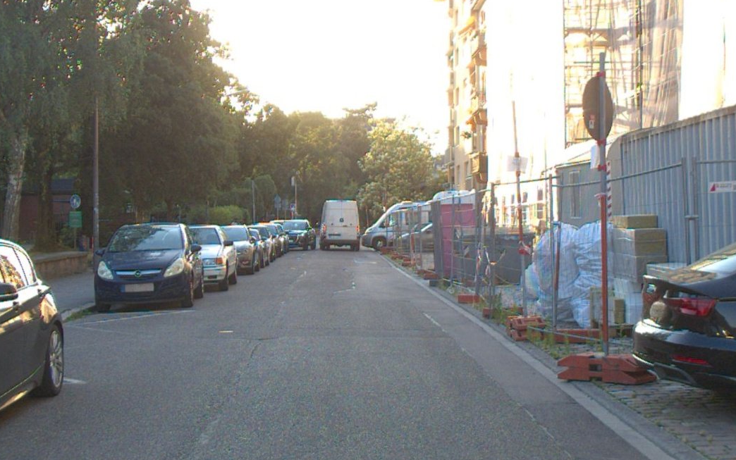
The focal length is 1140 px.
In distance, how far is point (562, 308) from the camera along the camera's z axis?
16.7 meters

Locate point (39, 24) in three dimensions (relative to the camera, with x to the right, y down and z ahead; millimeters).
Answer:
(-8595, -5119, 29558)

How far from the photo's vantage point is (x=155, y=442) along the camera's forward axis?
787 centimetres

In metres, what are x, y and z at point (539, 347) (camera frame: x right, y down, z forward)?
(2.04, 1.34, 13.58)

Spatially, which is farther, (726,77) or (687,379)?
(726,77)

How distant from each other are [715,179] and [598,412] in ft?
14.7

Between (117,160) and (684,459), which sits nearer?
(684,459)

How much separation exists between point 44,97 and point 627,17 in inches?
585

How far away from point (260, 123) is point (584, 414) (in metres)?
64.8

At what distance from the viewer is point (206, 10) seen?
157 feet

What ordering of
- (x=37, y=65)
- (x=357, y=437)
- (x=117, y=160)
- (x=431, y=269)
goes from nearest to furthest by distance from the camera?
(x=357, y=437), (x=37, y=65), (x=431, y=269), (x=117, y=160)

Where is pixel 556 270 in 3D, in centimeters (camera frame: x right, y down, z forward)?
(232, 48, 1406)

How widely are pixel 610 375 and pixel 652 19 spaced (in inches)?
725

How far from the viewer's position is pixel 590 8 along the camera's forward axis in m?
31.6

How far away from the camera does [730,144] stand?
40.2 ft

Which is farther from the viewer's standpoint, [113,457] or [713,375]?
[713,375]

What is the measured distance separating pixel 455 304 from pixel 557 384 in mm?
10327

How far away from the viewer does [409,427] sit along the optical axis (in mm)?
8434

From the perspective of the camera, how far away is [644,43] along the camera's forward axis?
2796 cm

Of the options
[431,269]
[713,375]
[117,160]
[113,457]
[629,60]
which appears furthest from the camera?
[117,160]

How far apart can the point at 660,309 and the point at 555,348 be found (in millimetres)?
4245

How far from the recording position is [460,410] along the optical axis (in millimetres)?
9195

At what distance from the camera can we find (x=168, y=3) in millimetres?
47447
